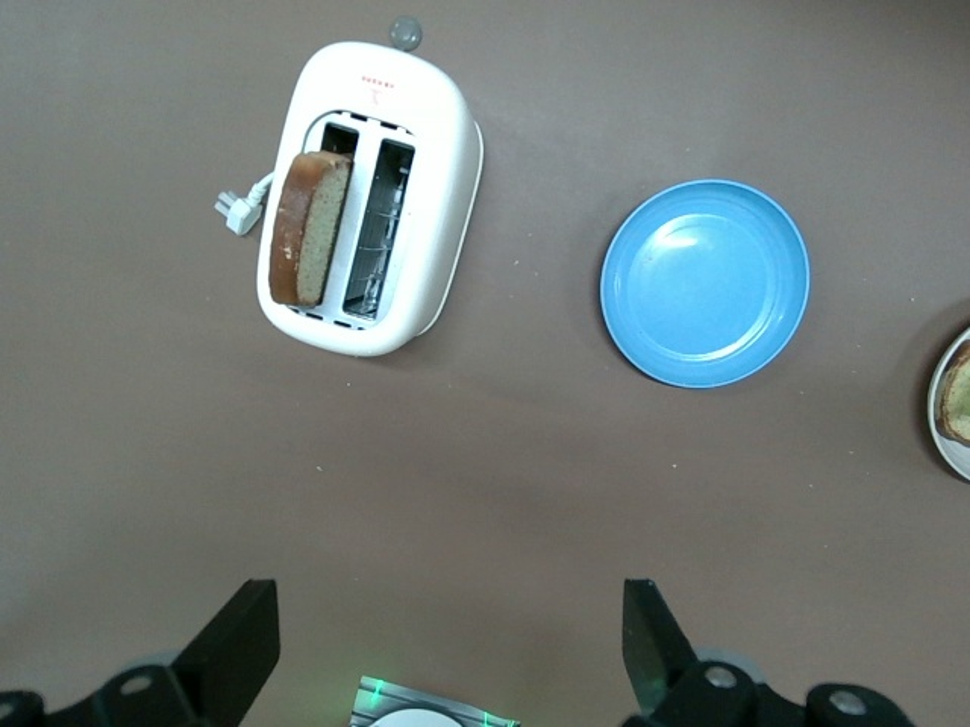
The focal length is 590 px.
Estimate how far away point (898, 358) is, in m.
0.587
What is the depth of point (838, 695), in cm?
9.7
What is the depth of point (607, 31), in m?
0.537
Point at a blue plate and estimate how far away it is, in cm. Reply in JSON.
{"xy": [705, 268], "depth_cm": 56.9}
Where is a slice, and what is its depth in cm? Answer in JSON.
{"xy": [314, 188], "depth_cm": 35.9}
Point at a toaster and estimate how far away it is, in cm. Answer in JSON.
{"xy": [375, 105], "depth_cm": 40.4}
